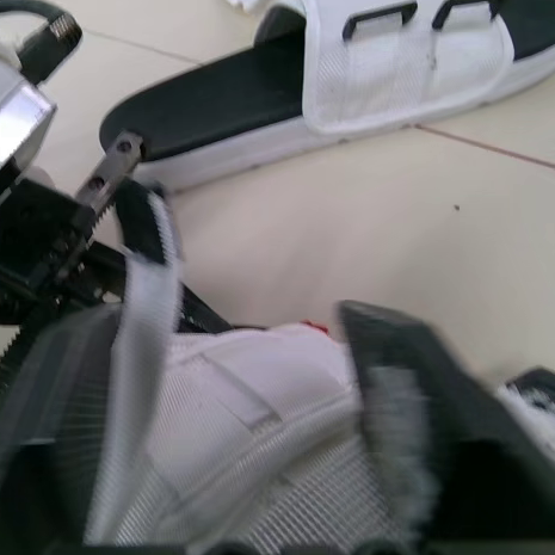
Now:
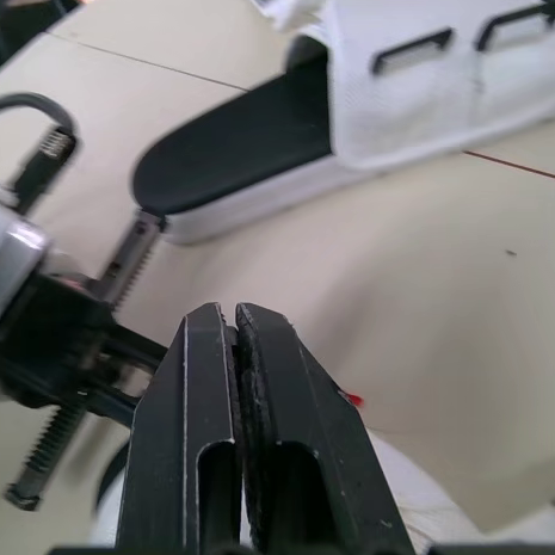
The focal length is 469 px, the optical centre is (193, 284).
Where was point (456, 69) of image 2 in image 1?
[415, 44]
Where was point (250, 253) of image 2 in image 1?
[218, 204]
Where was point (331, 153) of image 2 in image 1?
[300, 114]
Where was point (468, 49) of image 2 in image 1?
[426, 26]
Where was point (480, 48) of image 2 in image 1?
[436, 26]
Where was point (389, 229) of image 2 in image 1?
[350, 186]
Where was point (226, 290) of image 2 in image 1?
[193, 240]
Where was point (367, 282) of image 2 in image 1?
[330, 229]
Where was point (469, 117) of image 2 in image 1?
[423, 92]
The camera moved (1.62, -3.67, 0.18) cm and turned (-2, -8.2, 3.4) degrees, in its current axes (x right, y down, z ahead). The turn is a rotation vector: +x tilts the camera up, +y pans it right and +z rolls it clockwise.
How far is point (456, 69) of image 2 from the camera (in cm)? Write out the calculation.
Match in image 1: (415, 44)
Lens distortion: small
Without the rotation = (415, 44) rotated by (2, 8.2, -3.4) degrees = (492, -14)
Parallax in y = -14 - 69 = -83 px
Pixels from centre = -14 - 284 = -298 px
Depth = (focal length * move down - pixels from centre * move ahead) / parallax = (469 * (-3.67) - (-298) * 0.18) / (-83) = (-1721.23 - (-53.64)) / (-83) = -1667.59 / (-83) = 20.1 cm
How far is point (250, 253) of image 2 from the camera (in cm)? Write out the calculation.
Match in image 1: (218, 204)
Lens distortion: small
Without the rotation = (218, 204) rotated by (2, 8.2, -3.4) degrees = (281, 182)
Parallax in y = 182 - 253 = -71 px
Pixels from centre = 182 - 284 = -102 px
Depth = (focal length * move down - pixels from centre * move ahead) / parallax = (469 * (-3.67) - (-102) * 0.18) / (-71) = (-1721.23 - (-18.36)) / (-71) = -1702.87 / (-71) = 24.0 cm
